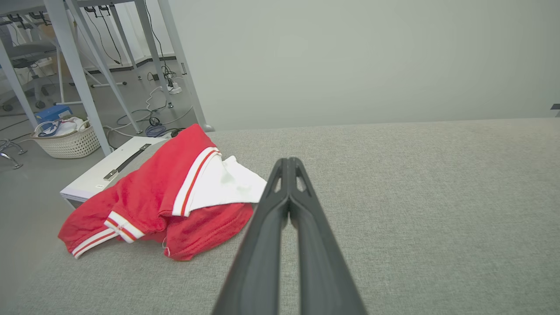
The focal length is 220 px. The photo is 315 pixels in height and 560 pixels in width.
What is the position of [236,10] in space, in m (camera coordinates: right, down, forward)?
(-0.109, -0.356, 0.534)

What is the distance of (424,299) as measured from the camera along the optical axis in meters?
0.188

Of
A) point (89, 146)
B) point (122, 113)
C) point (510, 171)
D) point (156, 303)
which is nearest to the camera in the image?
point (156, 303)

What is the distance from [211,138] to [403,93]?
56.0 centimetres

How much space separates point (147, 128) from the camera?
4.298 feet

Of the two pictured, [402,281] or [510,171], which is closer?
[402,281]

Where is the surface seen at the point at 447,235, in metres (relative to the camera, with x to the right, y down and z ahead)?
(0.187, 0.094, 0.231)

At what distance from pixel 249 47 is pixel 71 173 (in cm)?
114.0

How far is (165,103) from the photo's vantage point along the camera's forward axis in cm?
166.1

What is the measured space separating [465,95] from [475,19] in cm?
20.7

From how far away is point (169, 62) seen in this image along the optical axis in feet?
9.171

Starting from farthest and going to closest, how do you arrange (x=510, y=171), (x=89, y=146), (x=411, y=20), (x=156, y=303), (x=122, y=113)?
1. (x=122, y=113)
2. (x=89, y=146)
3. (x=411, y=20)
4. (x=510, y=171)
5. (x=156, y=303)

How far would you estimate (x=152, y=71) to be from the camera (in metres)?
2.475

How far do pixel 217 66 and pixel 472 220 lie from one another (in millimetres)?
653

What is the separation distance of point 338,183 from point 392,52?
45.9 cm

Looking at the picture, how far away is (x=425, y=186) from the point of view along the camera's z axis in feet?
0.942

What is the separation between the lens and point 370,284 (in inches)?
7.97

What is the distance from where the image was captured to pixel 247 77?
25.20 inches

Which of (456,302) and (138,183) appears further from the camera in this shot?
(138,183)

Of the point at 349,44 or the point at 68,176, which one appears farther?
the point at 68,176

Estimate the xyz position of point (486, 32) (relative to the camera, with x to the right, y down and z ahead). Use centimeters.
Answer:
(52.9, -30.4, 51.5)

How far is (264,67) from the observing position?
2.026 feet

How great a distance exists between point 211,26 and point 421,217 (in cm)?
62.4
